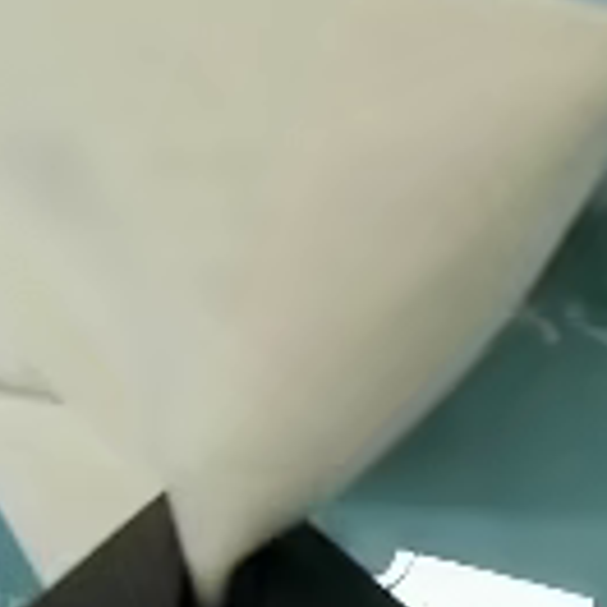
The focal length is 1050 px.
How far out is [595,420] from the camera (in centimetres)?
18.8

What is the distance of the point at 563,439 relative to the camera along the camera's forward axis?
194 millimetres

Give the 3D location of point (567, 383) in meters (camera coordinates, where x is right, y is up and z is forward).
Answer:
(0.046, -0.014, 0.190)

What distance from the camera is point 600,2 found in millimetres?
161

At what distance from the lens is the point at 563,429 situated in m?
0.193

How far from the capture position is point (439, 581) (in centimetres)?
22.6

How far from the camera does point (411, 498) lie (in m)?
0.224

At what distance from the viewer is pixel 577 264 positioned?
0.181 m

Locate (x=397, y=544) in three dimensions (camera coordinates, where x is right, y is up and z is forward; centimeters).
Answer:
(2.0, -5.2, 23.1)

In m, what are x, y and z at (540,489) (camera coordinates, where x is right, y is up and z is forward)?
(0.044, -0.035, 0.201)

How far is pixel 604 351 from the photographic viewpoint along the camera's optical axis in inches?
7.18

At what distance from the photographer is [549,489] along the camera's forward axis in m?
0.200
